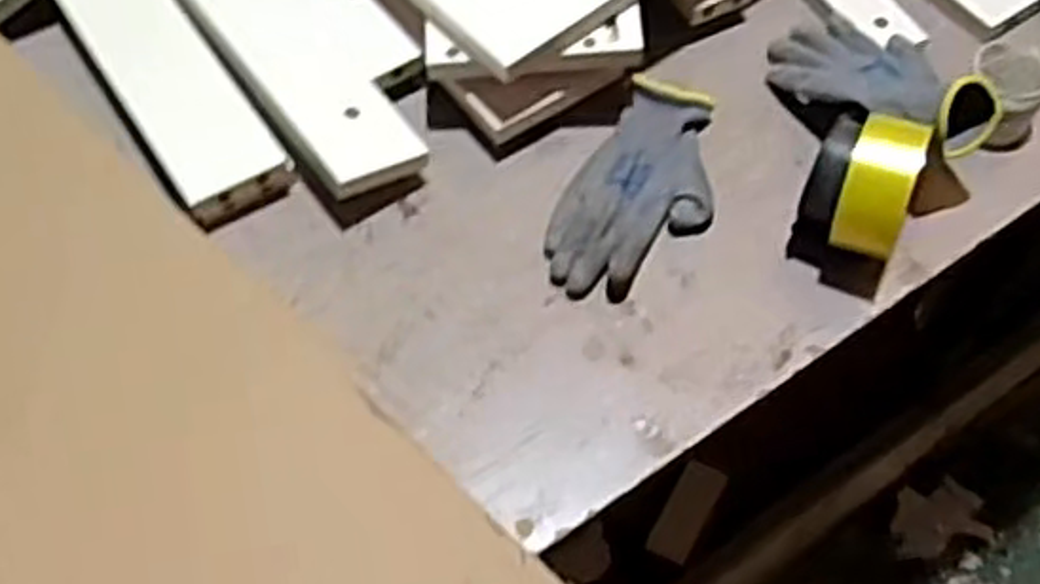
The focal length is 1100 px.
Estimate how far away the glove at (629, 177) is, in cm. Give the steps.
Opposite edges: (709, 98), (575, 300)
Real size ≈ 18.6 cm
Size in the image = √((709 - 575)² + (300 - 98)²) = 242 px
Distance = focal length · real size / size in the image = 1100 · 18.6 / 242 = 84.5 cm
